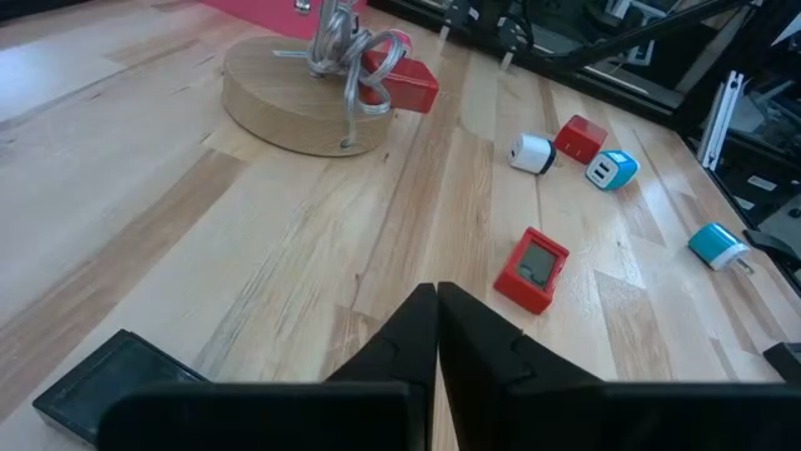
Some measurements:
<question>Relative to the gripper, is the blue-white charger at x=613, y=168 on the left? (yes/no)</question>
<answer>no</answer>
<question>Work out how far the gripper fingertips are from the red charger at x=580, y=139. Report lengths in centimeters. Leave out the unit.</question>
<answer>40.7</answer>
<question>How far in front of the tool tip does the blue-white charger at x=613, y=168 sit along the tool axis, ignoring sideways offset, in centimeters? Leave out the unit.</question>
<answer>31.0</answer>
